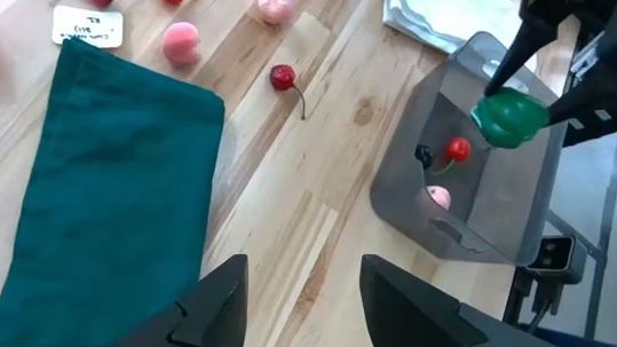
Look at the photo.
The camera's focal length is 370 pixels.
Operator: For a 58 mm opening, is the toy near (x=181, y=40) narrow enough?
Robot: Yep
